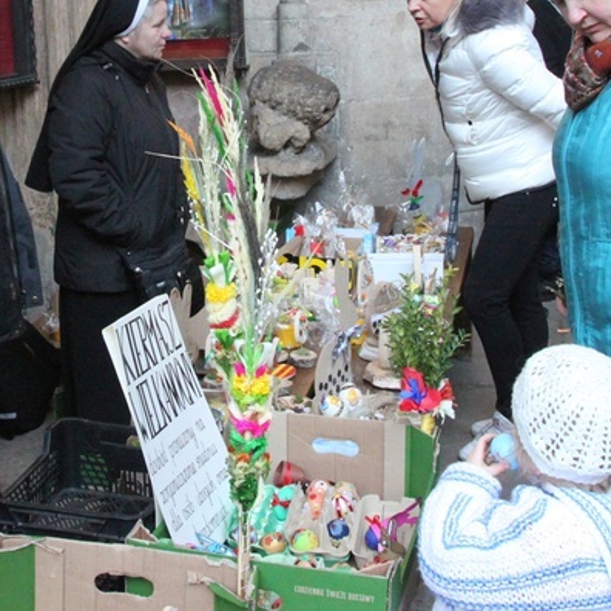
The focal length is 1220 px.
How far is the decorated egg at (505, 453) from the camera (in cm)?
213.9
